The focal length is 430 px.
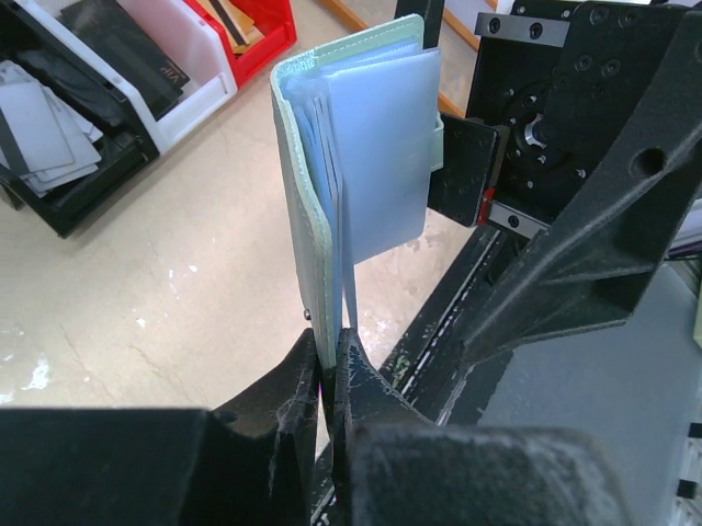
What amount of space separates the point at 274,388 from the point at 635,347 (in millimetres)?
841

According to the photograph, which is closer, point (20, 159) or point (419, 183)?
point (419, 183)

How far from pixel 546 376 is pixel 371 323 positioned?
0.30m

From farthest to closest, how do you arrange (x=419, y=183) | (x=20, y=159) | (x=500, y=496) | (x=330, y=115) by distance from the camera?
(x=20, y=159)
(x=419, y=183)
(x=330, y=115)
(x=500, y=496)

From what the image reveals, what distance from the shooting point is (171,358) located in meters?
0.41

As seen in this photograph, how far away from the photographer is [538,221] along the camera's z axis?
189 mm

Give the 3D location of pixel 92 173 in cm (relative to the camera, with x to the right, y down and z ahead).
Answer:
(-23.6, -8.3, 37.7)

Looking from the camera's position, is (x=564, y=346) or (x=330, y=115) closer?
(x=330, y=115)

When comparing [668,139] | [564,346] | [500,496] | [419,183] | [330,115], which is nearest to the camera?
[500,496]

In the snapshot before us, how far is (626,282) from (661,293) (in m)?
0.85

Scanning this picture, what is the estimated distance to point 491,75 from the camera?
0.19m

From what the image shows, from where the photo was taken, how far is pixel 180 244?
1.434 ft

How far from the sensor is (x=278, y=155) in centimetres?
51.5

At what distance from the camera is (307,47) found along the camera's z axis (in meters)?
0.57

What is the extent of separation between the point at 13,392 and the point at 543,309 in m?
0.41

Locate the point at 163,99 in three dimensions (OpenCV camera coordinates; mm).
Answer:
(-203, -177, 445)

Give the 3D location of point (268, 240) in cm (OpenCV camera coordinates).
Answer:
(-10.0, -3.0, 48.3)

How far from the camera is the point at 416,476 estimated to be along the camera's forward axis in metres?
0.03

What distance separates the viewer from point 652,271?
145 millimetres

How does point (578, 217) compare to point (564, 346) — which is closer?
point (578, 217)

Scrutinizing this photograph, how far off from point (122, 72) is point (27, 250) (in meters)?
0.20

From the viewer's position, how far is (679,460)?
2.373 ft

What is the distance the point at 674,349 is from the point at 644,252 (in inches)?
33.23
